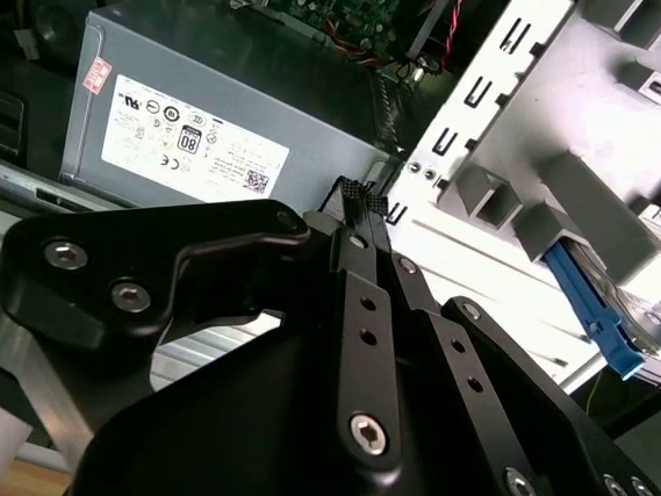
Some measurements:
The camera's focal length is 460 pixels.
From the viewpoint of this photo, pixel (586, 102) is 33 centimetres away.
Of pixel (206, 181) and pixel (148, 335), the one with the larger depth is pixel (206, 181).
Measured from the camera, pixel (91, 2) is 31 centimetres away.
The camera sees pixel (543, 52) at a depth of 32 centimetres.
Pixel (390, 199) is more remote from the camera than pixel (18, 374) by 12 centimetres.
